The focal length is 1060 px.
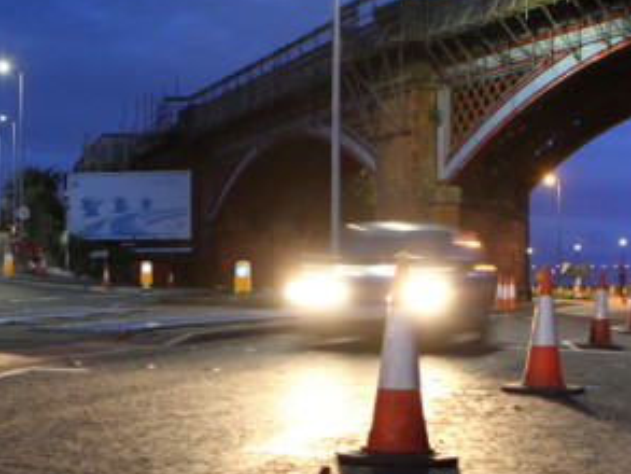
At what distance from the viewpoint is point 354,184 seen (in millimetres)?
65066

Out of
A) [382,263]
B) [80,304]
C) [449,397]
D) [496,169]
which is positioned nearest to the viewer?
[449,397]

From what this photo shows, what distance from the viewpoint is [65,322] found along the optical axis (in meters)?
18.7

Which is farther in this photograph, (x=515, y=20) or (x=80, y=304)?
(x=515, y=20)

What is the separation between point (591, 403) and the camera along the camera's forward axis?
8834 millimetres

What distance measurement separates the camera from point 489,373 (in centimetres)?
1119

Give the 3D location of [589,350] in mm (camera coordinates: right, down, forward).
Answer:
(3839, 1592, 15027)

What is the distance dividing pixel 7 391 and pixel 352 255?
6.96 m

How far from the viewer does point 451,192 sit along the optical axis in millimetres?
36507

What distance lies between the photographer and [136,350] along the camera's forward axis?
1324cm

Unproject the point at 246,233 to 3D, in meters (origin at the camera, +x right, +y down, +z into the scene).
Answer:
(-4.07, -0.18, 62.65)

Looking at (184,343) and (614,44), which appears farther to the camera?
(614,44)

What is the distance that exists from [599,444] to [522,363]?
5.92 metres

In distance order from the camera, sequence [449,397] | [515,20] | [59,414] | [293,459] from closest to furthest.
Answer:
[293,459] → [59,414] → [449,397] → [515,20]

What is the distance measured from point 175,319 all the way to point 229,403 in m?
10.5

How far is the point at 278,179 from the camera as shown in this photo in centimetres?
5869

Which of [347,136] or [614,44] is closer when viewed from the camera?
[614,44]

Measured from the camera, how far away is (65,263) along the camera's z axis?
67550 millimetres

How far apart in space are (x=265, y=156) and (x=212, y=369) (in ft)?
138

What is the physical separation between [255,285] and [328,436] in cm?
5761

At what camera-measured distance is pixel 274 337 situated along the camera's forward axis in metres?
16.4

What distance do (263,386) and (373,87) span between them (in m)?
29.8

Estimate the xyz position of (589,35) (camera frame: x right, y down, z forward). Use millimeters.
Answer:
(7740, -5698, 30522)
